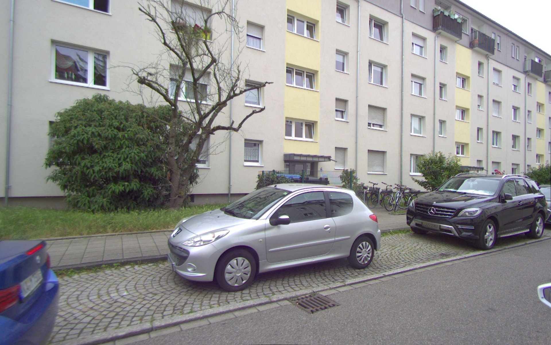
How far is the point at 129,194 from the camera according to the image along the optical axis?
8817 mm

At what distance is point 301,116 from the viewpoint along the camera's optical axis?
15.3m

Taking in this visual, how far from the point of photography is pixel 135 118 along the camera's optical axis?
9.46 m

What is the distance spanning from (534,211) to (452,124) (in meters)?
16.6

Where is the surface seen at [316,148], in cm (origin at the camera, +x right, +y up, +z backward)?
(219, 141, -1579)

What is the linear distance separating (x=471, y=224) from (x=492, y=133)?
85.6ft

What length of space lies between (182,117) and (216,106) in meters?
1.62

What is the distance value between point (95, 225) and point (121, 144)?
248cm

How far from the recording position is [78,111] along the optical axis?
26.3 ft

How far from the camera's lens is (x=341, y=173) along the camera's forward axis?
16542 mm

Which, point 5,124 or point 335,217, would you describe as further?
point 5,124

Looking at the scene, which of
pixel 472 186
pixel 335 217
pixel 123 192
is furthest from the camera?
pixel 472 186

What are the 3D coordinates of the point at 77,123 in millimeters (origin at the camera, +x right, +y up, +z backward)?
(-5560, 1367, -7850)

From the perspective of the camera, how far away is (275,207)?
438cm

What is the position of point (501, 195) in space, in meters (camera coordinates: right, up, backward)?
(5.67, -0.51, -7.16)

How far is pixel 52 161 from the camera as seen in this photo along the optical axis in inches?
331

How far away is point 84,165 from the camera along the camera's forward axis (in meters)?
7.75

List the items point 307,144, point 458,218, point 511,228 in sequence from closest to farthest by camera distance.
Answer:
point 458,218, point 511,228, point 307,144

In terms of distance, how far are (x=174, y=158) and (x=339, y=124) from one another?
996cm

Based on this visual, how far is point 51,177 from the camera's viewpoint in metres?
8.35

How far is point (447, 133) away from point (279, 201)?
2264 centimetres

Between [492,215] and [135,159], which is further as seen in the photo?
[135,159]

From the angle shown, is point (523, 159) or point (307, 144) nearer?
point (307, 144)
